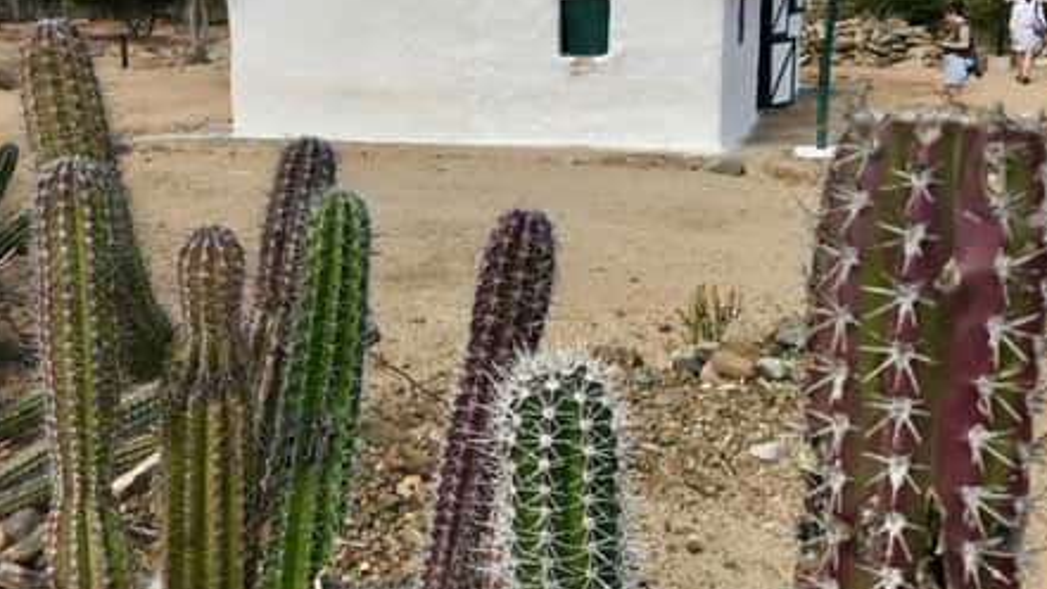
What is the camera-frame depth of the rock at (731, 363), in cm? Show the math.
Edge pixels: (707, 360), (756, 371)
Actual size across the line of sight ≈ 22.1 cm
Size in the image = √((756 − 707)² + (371 − 360)²) = 50 px
Focal length ≈ 1250 px
Distance from the camera = focal length × actual size / size in the image = 1250 × 22.1 / 50 = 552.5 cm
